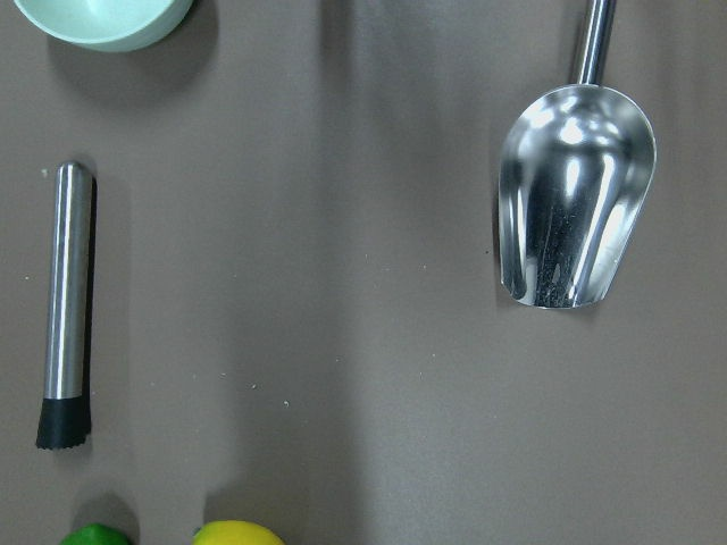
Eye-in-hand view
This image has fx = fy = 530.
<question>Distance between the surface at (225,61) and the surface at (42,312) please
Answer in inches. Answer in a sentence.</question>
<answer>The surface at (225,61) and the surface at (42,312) are 9in apart.</answer>
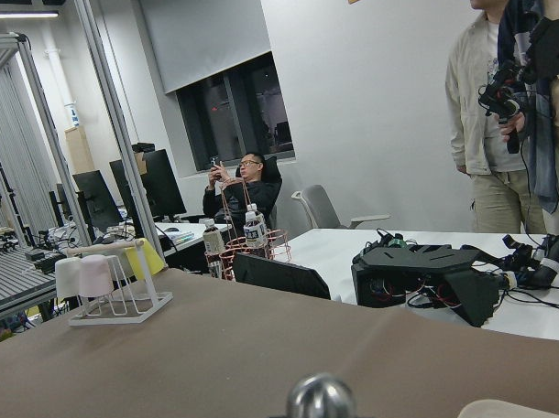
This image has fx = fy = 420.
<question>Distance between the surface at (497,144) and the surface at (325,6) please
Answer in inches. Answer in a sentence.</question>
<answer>The surface at (497,144) and the surface at (325,6) are 65in apart.</answer>
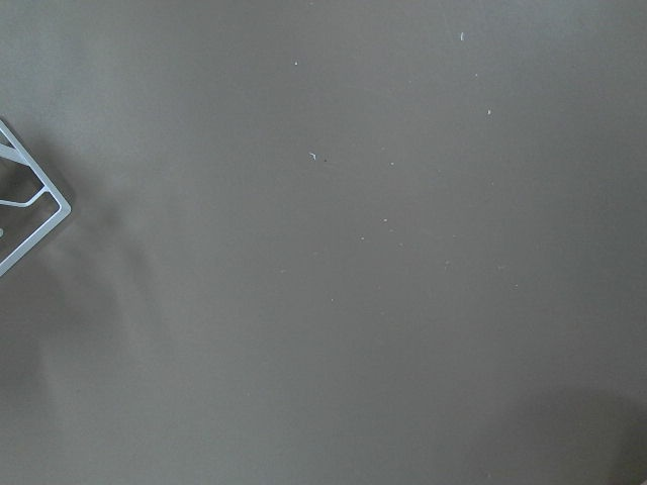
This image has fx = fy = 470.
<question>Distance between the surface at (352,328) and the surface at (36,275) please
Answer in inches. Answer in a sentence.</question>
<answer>The surface at (352,328) and the surface at (36,275) are 12in apart.</answer>
